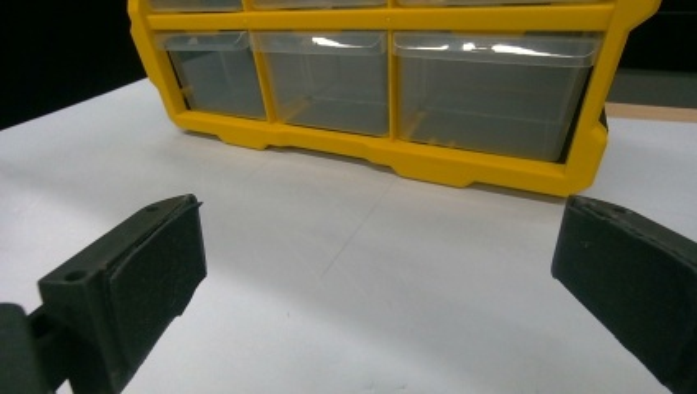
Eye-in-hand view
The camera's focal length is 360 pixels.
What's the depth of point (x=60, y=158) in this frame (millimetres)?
368
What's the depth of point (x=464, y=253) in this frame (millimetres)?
213
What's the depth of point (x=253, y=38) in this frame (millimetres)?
285
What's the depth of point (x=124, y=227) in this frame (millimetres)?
73
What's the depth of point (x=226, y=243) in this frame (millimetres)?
240
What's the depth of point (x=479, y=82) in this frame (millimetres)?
228
